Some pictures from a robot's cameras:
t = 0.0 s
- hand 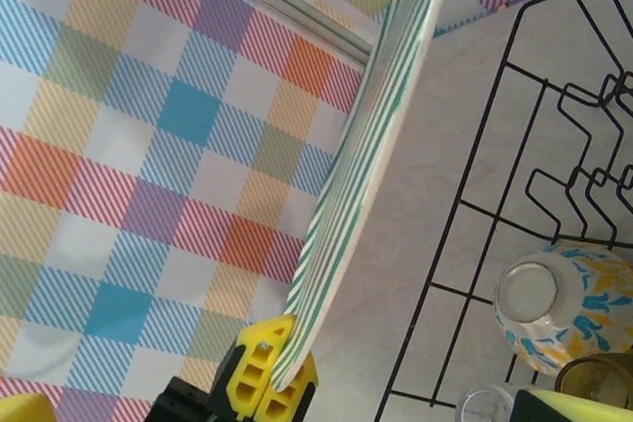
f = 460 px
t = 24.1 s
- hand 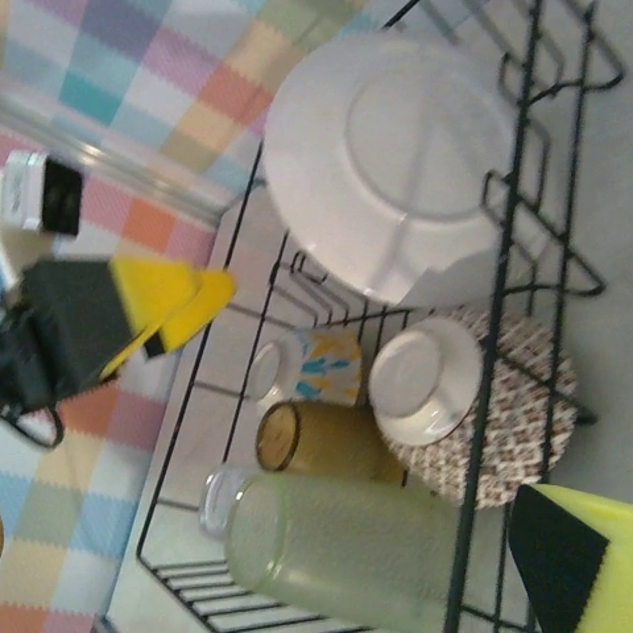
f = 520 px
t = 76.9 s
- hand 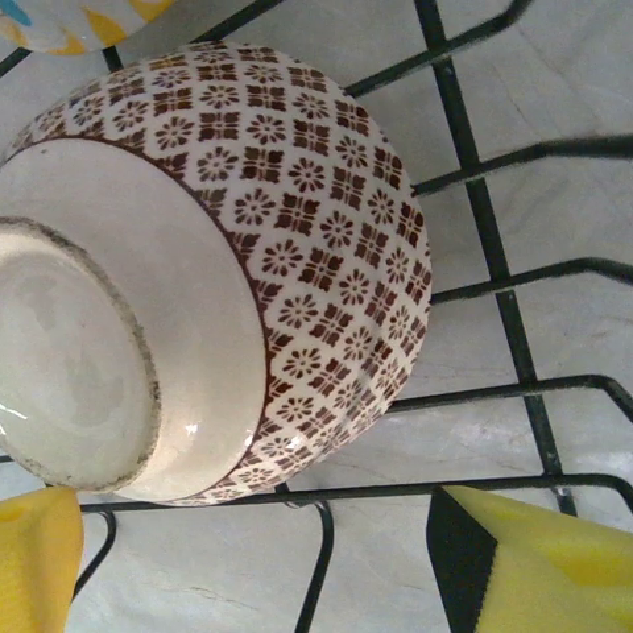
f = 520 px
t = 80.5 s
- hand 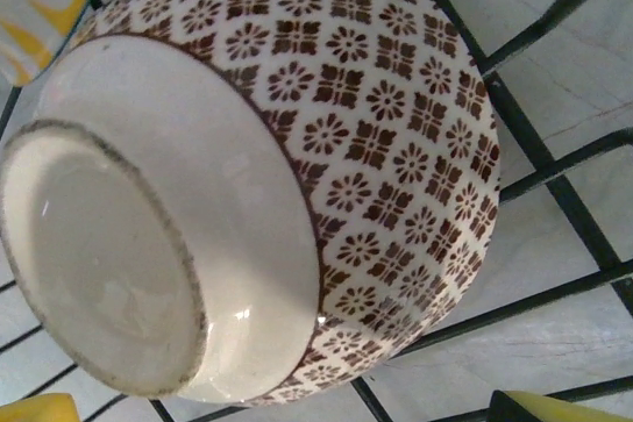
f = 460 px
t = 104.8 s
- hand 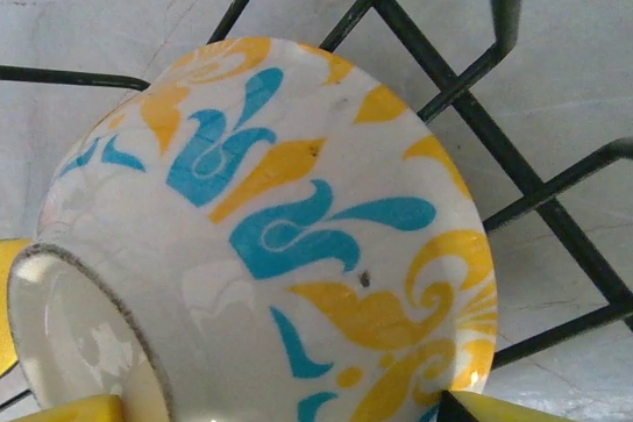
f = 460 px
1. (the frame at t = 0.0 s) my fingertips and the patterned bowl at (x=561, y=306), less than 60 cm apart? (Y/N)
Y.
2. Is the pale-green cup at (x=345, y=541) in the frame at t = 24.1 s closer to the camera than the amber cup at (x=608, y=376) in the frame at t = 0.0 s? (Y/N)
Y.
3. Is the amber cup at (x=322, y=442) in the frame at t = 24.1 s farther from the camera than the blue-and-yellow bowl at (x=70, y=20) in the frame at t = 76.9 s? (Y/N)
Y.
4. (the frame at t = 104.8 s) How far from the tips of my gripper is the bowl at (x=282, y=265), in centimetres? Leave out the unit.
3.7
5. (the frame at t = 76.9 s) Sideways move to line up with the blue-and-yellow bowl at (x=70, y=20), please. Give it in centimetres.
4.4 to the left
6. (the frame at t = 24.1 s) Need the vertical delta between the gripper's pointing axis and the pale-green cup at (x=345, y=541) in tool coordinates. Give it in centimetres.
13.4 down
